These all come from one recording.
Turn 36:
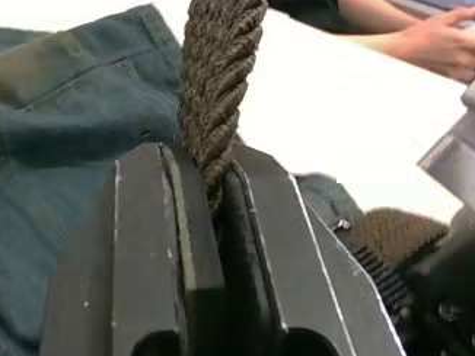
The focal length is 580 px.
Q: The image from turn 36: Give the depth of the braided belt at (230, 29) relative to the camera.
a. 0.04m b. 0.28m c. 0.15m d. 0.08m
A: d
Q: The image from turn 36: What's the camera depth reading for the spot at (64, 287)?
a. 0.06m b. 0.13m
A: a
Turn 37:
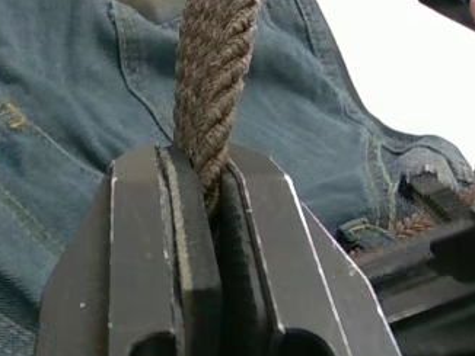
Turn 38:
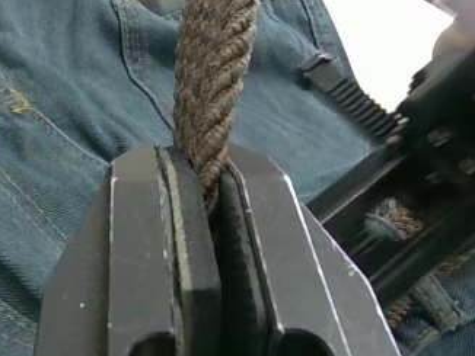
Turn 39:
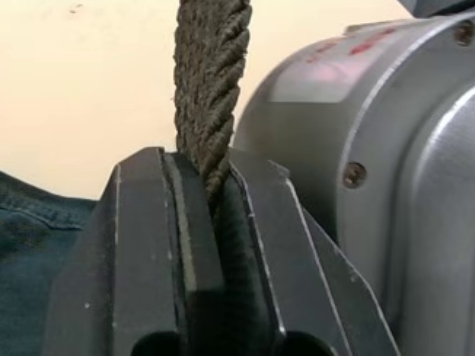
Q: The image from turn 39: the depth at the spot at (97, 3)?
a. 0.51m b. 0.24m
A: a
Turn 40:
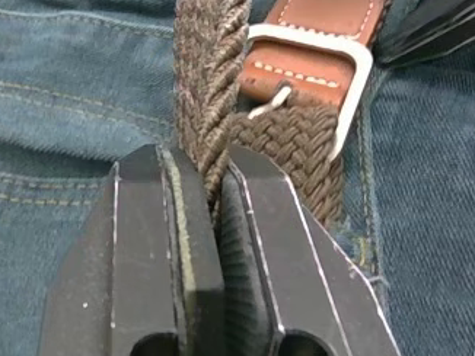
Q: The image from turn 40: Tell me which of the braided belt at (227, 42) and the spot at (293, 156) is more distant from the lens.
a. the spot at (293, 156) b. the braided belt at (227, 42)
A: a
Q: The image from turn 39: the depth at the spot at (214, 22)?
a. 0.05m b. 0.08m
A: b
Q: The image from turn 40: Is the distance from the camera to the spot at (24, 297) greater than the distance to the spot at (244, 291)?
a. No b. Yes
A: b
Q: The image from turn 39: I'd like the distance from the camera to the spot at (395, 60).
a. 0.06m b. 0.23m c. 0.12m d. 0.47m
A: c
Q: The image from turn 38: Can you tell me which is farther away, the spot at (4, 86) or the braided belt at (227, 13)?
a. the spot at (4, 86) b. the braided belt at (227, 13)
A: a
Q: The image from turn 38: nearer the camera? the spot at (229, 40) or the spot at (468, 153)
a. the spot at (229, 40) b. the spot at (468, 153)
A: a
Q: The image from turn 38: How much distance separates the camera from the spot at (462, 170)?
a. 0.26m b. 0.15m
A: b
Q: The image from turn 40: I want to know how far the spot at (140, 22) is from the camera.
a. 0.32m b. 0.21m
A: b
